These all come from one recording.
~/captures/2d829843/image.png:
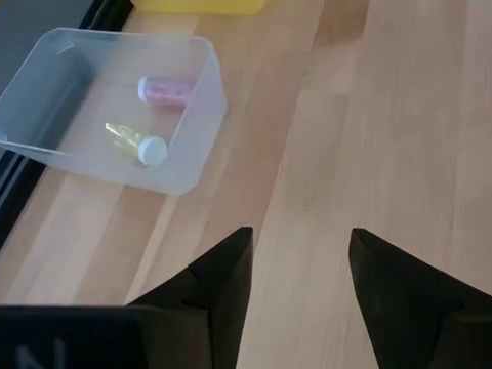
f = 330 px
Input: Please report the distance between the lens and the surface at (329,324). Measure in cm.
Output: 22.9 cm.
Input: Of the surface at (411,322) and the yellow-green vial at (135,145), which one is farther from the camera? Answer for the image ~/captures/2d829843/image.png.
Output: The yellow-green vial at (135,145).
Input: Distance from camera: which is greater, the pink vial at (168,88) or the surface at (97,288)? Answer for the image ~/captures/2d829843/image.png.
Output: The pink vial at (168,88).
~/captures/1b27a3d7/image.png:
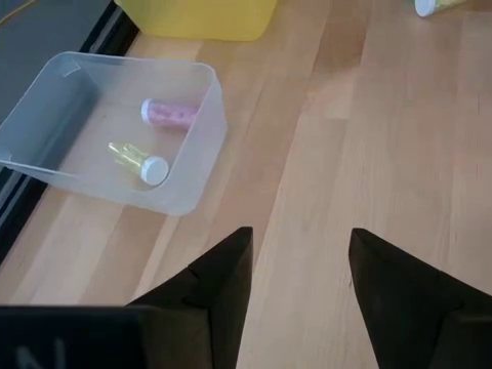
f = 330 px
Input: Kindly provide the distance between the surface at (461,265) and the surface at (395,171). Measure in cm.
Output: 9.0 cm.
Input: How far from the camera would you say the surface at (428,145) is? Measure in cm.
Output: 28.0 cm.
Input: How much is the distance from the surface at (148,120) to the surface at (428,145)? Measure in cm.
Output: 27.4 cm.
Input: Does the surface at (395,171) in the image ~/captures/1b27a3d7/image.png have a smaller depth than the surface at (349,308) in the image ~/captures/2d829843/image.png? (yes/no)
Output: No.
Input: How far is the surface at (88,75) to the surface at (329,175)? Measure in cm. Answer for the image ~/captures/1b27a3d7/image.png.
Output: 27.6 cm.
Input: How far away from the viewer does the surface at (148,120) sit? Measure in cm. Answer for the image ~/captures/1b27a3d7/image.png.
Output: 35.4 cm.
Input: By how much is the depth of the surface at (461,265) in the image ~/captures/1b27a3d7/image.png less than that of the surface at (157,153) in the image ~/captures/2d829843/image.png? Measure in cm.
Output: 8.8 cm.
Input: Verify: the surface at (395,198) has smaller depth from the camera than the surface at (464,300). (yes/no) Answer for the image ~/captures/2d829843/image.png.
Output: No.
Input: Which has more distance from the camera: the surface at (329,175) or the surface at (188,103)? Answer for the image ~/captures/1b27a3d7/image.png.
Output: The surface at (188,103).
